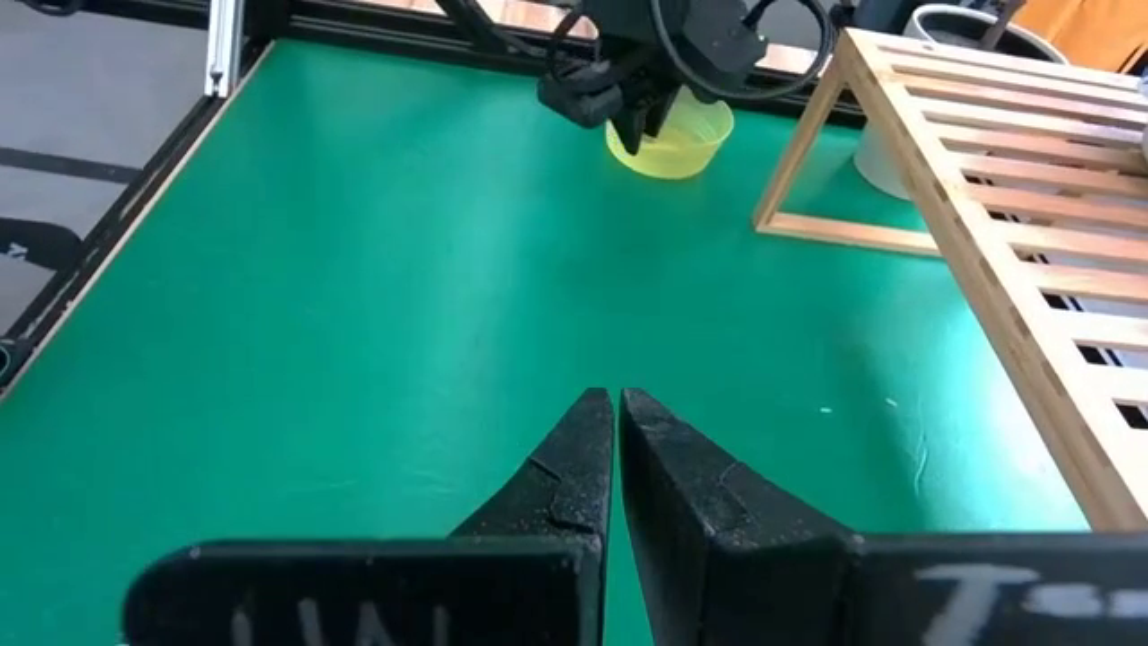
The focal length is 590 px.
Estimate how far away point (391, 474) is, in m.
0.325
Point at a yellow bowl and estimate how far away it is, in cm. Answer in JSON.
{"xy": [675, 155], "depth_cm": 52.7}
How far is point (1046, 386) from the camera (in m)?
0.212
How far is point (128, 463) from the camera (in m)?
0.306
